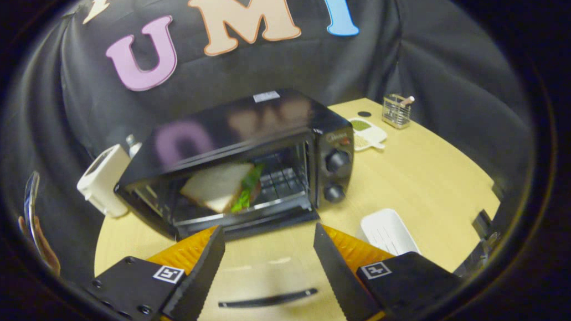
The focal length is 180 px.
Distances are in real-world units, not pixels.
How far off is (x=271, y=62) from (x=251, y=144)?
536 mm

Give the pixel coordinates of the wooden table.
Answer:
(427, 182)

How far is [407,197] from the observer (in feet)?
1.062

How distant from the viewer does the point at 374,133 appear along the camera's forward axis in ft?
1.689

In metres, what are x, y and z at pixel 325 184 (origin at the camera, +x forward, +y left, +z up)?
(0.272, -0.062, -0.041)

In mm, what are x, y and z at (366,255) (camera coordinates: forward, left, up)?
(88, -50, -66)

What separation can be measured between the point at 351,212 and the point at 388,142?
308 mm

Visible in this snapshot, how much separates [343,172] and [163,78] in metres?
0.677

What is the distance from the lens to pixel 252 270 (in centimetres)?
24.4

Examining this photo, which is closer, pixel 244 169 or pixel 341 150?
pixel 341 150

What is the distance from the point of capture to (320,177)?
0.850 feet

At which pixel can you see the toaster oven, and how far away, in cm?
[244,155], 20.3 cm

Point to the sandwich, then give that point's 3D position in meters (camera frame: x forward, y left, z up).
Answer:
(222, 187), at (0.261, 0.095, -0.047)

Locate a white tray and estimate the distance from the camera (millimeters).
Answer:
(388,231), 238 millimeters

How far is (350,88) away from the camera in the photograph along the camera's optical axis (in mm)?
734

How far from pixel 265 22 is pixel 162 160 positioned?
61.8 cm

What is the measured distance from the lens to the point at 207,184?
0.269m

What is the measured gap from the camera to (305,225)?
312 mm

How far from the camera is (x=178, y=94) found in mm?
549

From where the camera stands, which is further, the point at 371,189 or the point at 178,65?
the point at 178,65

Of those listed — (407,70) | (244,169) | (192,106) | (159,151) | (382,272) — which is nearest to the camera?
(382,272)
